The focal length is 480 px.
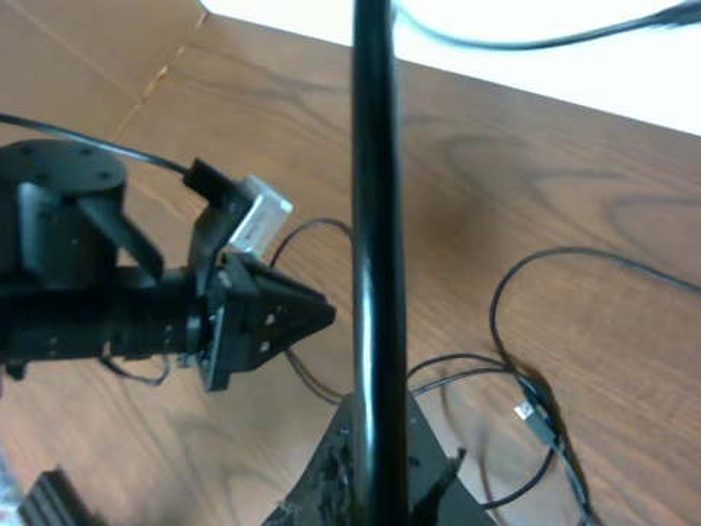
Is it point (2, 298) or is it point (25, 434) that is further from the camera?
point (25, 434)

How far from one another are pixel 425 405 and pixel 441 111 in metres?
0.360

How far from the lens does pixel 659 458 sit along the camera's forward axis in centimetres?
38.5

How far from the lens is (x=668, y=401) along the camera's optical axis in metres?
0.395

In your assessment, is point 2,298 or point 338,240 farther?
point 338,240

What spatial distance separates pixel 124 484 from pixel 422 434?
681 mm

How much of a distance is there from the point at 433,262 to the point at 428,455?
47.2cm

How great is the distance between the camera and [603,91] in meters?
0.481

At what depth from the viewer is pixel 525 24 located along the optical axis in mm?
463

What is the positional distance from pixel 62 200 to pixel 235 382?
41.4cm

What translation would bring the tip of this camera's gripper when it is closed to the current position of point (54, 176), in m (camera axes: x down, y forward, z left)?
(-0.077, 0.142, 0.149)

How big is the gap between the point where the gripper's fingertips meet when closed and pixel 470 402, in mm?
405

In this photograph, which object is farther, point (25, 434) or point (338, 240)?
point (25, 434)

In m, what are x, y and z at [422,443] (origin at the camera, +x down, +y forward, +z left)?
(0.029, 0.076, -0.012)

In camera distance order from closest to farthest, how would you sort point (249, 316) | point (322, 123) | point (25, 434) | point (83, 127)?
1. point (249, 316)
2. point (322, 123)
3. point (25, 434)
4. point (83, 127)

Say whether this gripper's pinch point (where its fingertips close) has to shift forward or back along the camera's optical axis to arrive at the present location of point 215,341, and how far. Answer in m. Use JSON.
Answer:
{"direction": "forward", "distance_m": 0.204}

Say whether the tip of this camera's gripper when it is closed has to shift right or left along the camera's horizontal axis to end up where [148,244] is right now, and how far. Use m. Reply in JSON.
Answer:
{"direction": "left", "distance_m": 0.115}

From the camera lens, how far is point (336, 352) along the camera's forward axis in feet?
1.813

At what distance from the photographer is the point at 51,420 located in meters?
0.731

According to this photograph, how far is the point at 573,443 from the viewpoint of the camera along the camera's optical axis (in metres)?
0.417

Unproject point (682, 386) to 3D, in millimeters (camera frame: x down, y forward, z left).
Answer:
(106, 394, -286)

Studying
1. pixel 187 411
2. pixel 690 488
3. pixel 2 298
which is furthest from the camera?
pixel 187 411

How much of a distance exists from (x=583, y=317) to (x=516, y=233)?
11.2cm

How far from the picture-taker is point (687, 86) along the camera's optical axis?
414mm

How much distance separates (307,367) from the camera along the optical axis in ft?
1.848

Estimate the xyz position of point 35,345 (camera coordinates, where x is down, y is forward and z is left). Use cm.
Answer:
(4.4, 25.7, 16.7)

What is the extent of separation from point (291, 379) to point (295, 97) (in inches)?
16.65
